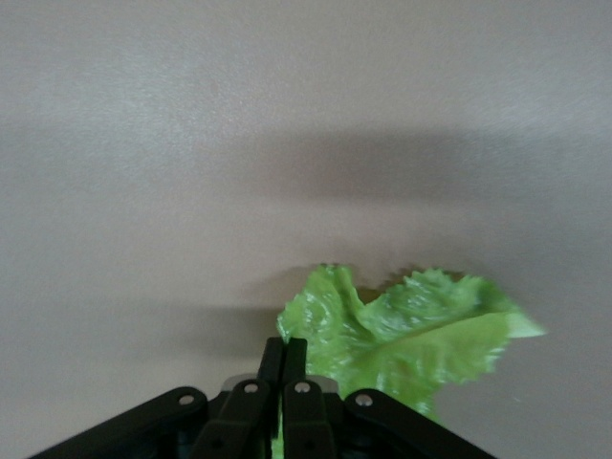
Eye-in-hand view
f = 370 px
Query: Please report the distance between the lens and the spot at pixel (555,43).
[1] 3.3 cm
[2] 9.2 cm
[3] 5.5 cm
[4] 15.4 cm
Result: 4
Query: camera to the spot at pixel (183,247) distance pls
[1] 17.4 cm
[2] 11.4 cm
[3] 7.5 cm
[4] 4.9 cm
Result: 1
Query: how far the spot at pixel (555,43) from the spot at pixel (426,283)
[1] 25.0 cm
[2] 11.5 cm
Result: 2
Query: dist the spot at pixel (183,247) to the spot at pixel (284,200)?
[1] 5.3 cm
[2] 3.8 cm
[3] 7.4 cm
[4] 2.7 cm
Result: 1
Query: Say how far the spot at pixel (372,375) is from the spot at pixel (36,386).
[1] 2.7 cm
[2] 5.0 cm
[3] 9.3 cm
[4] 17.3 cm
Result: 4
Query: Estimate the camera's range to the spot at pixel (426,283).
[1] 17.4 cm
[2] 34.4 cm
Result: 1
